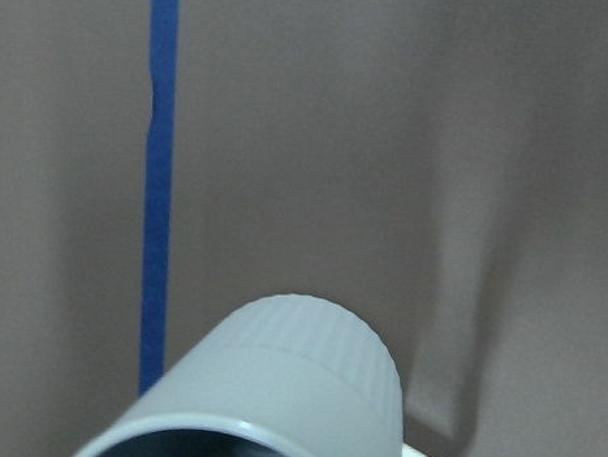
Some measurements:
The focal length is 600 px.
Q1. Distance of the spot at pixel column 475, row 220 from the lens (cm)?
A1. 20.4

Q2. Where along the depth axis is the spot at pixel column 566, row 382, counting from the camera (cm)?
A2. 20.9

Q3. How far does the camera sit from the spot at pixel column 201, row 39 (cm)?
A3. 21.0

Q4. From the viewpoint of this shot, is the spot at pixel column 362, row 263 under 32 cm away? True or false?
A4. true

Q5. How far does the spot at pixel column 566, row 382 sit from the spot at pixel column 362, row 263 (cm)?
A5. 8.3

